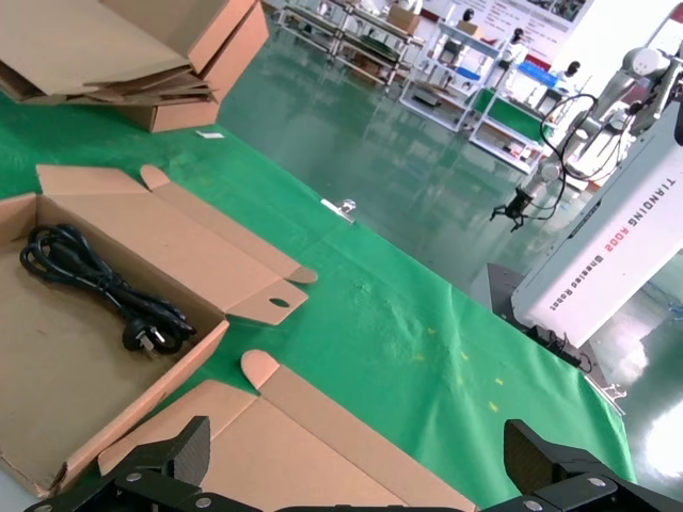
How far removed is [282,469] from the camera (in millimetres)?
357

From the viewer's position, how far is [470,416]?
1.677 feet

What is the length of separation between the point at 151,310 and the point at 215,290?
0.07 metres

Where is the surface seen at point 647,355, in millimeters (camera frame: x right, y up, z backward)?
(1903, -614, -2591)

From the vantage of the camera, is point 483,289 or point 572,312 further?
point 483,289

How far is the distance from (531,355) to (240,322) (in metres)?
0.48

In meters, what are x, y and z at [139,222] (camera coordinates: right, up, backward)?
(-0.243, 0.042, -0.494)

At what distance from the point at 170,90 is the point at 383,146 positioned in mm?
3314

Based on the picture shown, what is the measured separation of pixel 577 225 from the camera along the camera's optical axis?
1.48 metres

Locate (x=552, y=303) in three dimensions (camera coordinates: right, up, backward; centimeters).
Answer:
(76.5, -16.7, -152.4)

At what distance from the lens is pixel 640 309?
3.19 metres

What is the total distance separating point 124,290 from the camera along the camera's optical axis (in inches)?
15.60

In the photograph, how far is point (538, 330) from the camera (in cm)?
156.9

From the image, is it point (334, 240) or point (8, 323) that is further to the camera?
point (334, 240)

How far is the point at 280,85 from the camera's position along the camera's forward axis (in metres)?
3.96

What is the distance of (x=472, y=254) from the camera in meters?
2.78

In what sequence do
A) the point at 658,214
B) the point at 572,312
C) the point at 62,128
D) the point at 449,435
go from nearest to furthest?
the point at 449,435 < the point at 62,128 < the point at 658,214 < the point at 572,312

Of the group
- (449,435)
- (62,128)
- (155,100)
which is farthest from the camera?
(155,100)

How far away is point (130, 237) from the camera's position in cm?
44.8

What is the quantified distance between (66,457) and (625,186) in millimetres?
1546

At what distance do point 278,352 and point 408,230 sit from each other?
2.27 meters

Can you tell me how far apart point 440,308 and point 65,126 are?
0.65m

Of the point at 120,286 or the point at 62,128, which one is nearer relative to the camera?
the point at 120,286
